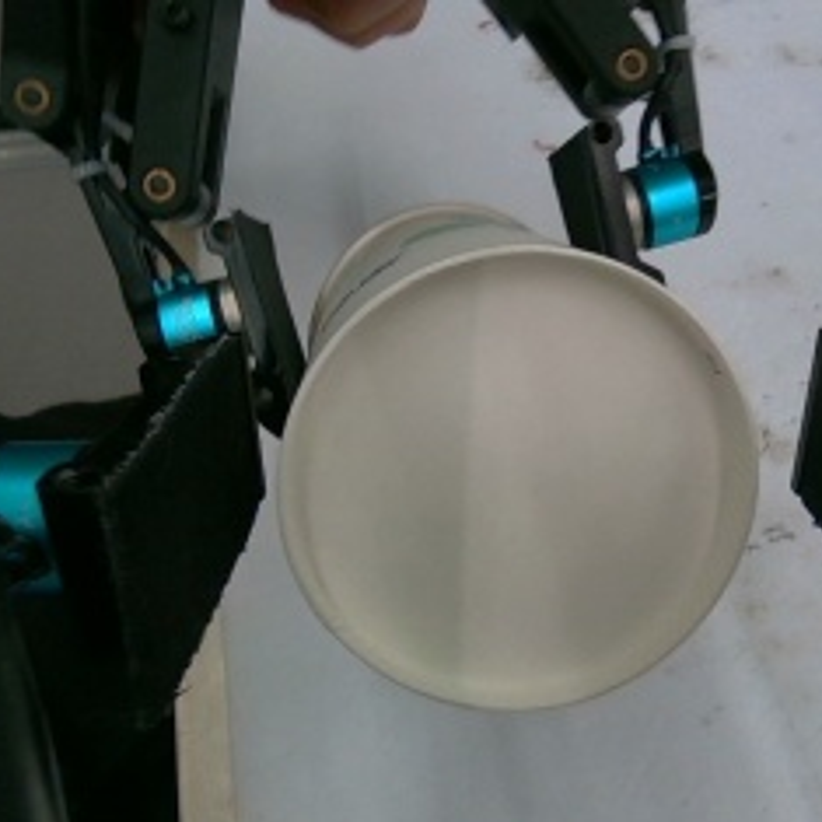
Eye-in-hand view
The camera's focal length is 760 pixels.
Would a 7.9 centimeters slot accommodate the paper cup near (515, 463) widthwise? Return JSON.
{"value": true}
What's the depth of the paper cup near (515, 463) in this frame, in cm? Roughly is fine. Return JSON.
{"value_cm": 9}
